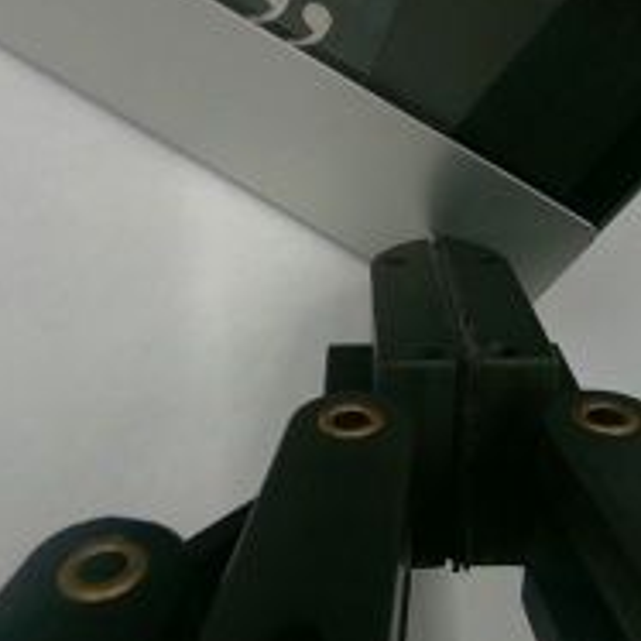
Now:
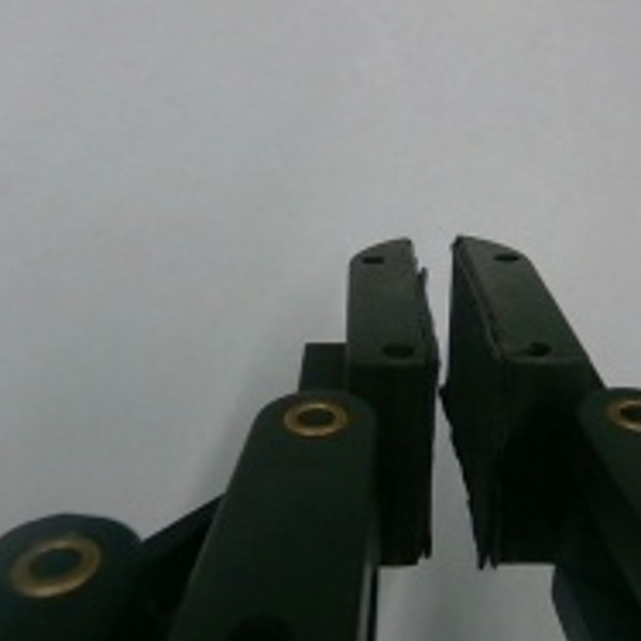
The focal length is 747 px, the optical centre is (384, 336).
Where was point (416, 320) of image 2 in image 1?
on the gripper
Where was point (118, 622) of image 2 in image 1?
on the gripper
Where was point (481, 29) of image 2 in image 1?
out of view
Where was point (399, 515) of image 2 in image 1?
on the gripper
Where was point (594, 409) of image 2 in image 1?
on the gripper
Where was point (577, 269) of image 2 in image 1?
out of view
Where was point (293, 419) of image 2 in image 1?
on the gripper
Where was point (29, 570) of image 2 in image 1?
on the gripper
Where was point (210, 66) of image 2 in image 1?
out of view
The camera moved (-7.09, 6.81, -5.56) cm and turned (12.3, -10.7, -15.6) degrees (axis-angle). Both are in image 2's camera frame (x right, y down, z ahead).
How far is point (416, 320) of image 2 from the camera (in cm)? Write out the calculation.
Same point in image 1: it moves with the camera, so can't triangulate
Depth by eye ≈ 8.8 cm
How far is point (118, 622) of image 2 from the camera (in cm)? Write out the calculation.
Same point in image 1: it moves with the camera, so can't triangulate
Depth by eye ≈ 5.2 cm
